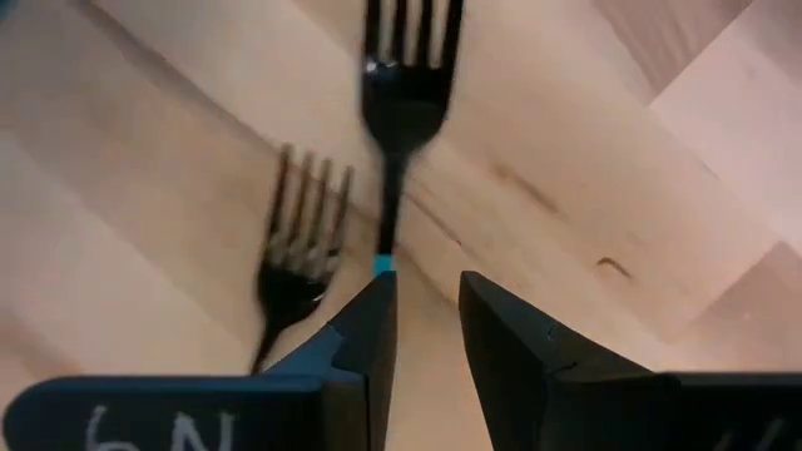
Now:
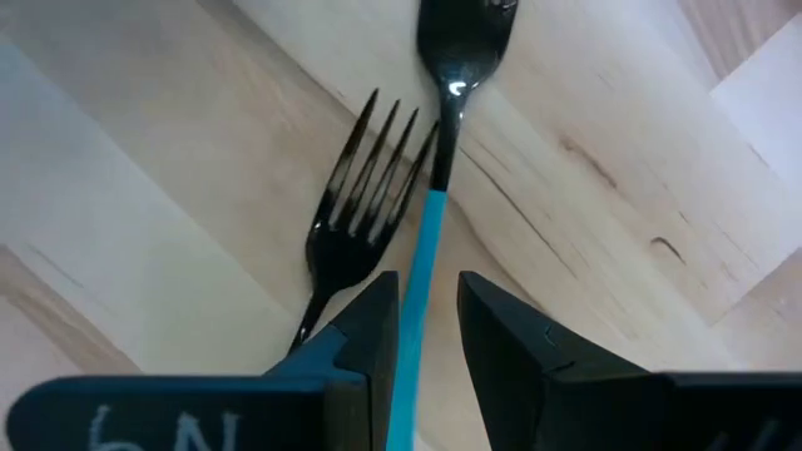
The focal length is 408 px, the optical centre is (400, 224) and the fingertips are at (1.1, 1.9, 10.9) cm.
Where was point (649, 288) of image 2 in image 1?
[599, 309]
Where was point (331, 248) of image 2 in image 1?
[281, 281]
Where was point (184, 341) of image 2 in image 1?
[152, 371]
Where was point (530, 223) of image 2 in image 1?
[470, 253]
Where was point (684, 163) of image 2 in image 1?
[627, 182]
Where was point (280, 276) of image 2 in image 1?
[233, 311]
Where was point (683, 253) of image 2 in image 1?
[634, 273]
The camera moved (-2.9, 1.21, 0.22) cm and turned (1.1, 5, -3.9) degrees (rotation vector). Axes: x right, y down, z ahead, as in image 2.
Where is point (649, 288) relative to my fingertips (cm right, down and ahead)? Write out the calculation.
Match in image 1: (599, 309)
Lens distortion: small
Corrected for the turn = (599, 309) rotated by (-1.1, -5, 3.9) degrees = (551, 326)
Disparity in x = 551 - 649 = -98 px
Pixels from centre = 551 - 400 = 151 px
Depth = (focal length · move right - pixels from centre · move ahead) / disparity = (408 · (-2.9) - 151 · 0.22) / (-98) = (-1183.2 - 33.22) / (-98) = -1216.42 / (-98) = 12.4 cm
Right of the camera = (x - centre x) · depth / focal length = (649 - 400) · 12.4 / 408 = 7.6 cm
Down from the camera = (y - centre y) · depth / focal length = (288 - 224) · 12.4 / 408 = 1.9 cm
From the fingertips = (right, down, depth) - fingertips = (7.6, 1.9, 12.4) - (1.1, 1.9, 10.9) = (6.5, 0.0, 1.5) cm
Between the fingers? no
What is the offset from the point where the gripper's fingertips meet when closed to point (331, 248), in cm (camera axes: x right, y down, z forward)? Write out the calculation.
Match in image 1: (281, 281)
Lens distortion: small
Corrected for the turn = (281, 281) rotated by (-1.1, -5, 3.9) degrees = (237, 281)
Disparity in x = 237 - 331 = -94 px
Pixels from centre = 237 - 400 = -163 px
Depth = (focal length · move right - pixels from centre · move ahead) / disparity = (408 · (-2.9) - (-163) · 0.22) / (-94) = (-1183.2 - (-35.86)) / (-94) = -1147.34 / (-94) = 12.2 cm
Right of the camera = (x - centre x) · depth / focal length = (331 - 400) · 12.2 / 408 = -2.1 cm
Down from the camera = (y - centre y) · depth / focal length = (248 - 224) · 12.2 / 408 = 0.7 cm
From the fingertips = (right, down, depth) - fingertips = (-2.1, 0.7, 12.2) - (1.1, 1.9, 10.9) = (-3.2, -1.2, 1.3) cm
Between the fingers? no
